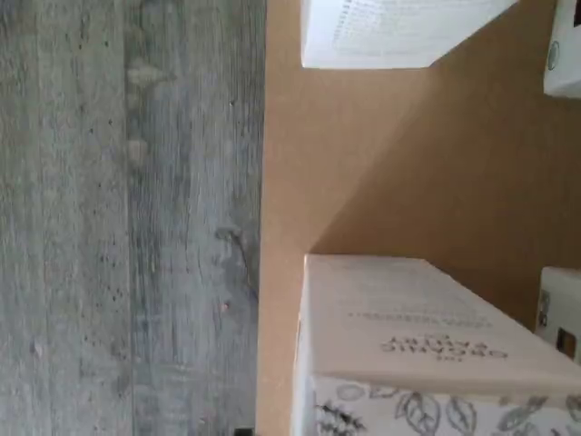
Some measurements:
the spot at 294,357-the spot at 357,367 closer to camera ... The spot at 357,367.
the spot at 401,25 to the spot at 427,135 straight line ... 0.104 meters.
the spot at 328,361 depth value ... 0.124 meters.
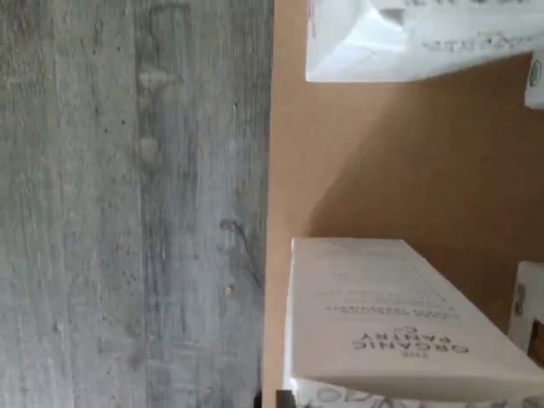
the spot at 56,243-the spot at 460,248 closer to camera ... The spot at 460,248.
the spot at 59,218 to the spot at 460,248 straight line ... 0.272 meters.
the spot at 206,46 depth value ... 0.353 meters.
